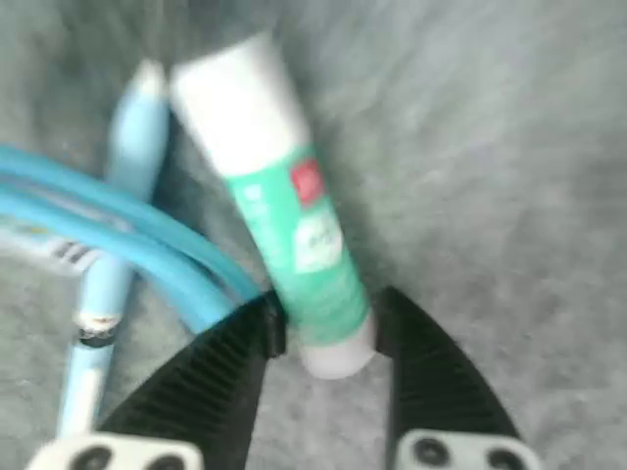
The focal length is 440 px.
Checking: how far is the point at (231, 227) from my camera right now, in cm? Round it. 12 cm
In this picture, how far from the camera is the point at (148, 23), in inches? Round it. 4 in
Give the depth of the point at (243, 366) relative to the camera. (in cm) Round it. 10 cm
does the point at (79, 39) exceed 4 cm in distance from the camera yes
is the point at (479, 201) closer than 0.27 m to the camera yes
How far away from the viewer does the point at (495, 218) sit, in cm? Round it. 11 cm
